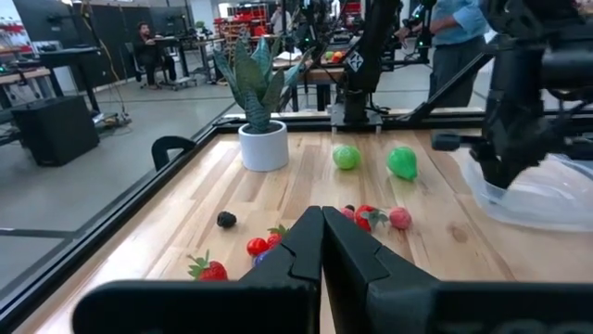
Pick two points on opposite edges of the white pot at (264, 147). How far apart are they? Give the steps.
Actual size ≈ 9.1 cm
Edges: (241, 150), (287, 143)
Apparent size = √((287 − 241)² + (150 − 143)²) = 47 px
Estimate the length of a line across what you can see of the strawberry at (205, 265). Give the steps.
Actual size ≈ 3.4 cm
Edges: (190, 265), (222, 265)
Apparent size = 222 − 190 = 32 px
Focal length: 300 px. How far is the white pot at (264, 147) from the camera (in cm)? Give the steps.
Distance from the camera = focal length × actual size / apparent size = 300 × 9.1 / 47 = 58.1 cm
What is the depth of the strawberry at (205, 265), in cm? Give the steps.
Distance from the camera = focal length × actual size / apparent size = 300 × 3.4 / 32 = 31.9 cm
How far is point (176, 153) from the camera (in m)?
0.671
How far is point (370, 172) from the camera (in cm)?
54.2
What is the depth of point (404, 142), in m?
0.657
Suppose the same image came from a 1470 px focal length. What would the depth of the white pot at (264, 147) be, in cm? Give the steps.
Distance from the camera = focal length × actual size / apparent size = 1470 × 9.1 / 47 = 284.6 cm
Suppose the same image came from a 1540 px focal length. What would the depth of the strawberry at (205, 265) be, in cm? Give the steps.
Distance from the camera = focal length × actual size / apparent size = 1540 × 3.4 / 32 = 163.6 cm
